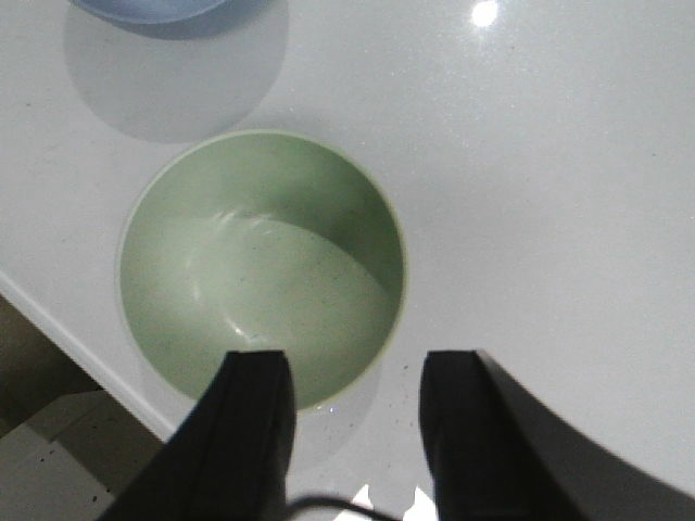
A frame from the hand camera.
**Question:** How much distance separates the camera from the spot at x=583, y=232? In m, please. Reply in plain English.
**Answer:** Estimated at 0.293 metres.

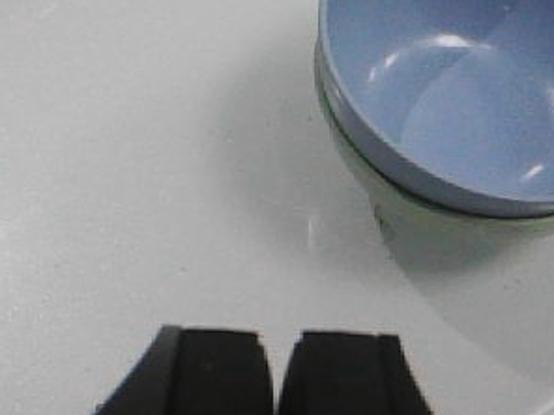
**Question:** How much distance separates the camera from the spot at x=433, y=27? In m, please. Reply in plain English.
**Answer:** Estimated at 0.384 metres.

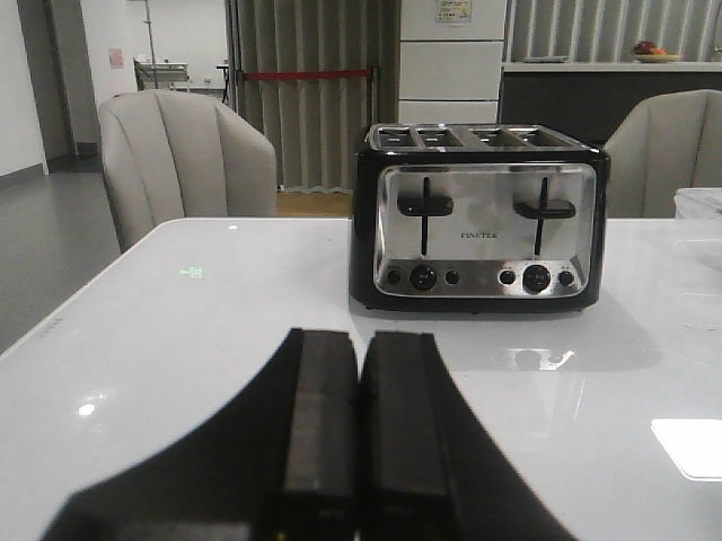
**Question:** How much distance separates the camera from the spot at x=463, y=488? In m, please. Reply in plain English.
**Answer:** Estimated at 0.069 metres.

